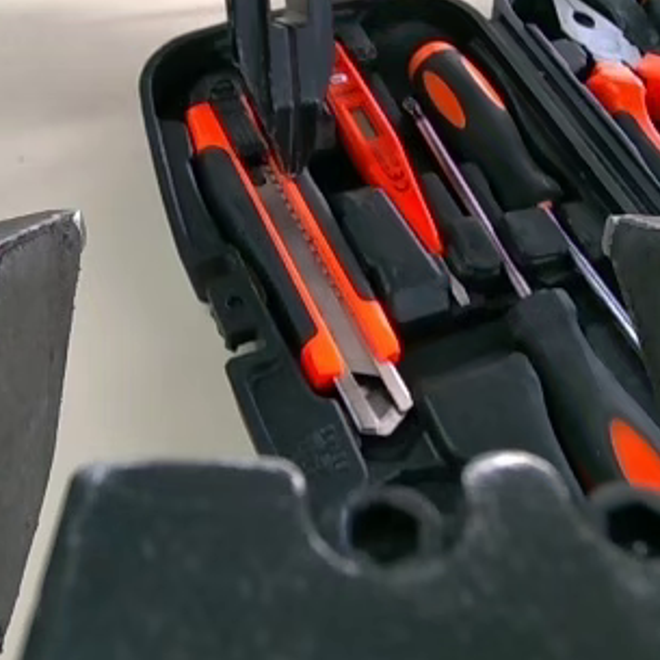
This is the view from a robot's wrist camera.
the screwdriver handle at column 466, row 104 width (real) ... 0.9 inches
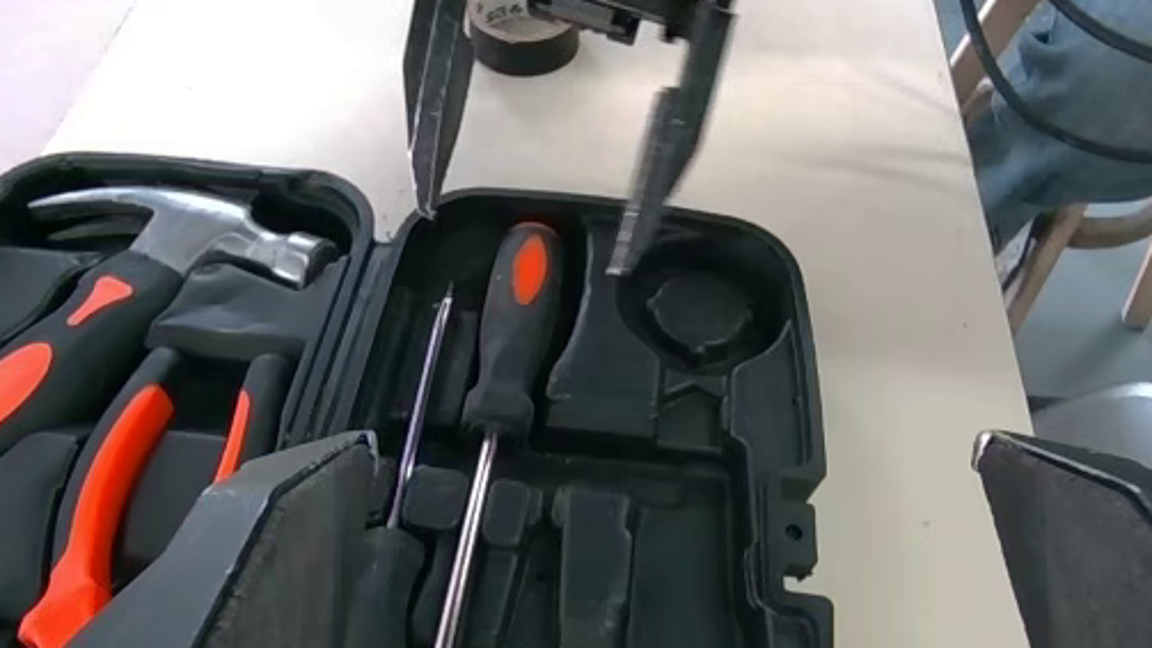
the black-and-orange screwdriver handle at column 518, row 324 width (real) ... 0.9 inches
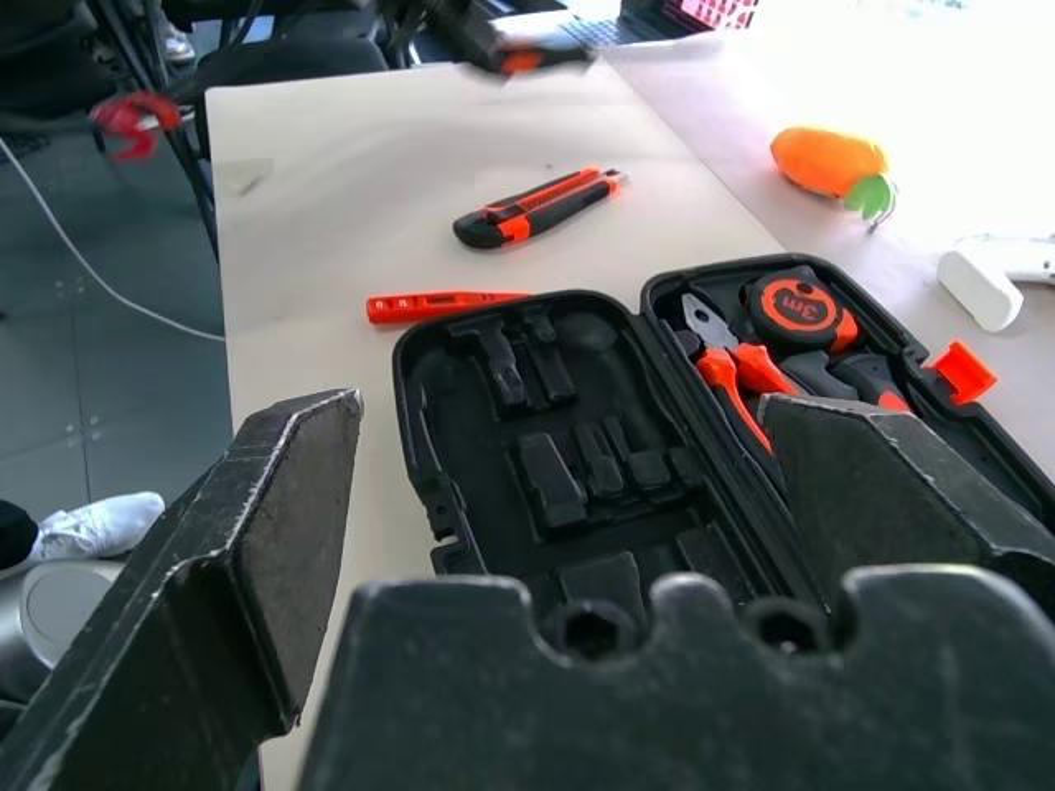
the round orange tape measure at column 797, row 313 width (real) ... 2.3 inches
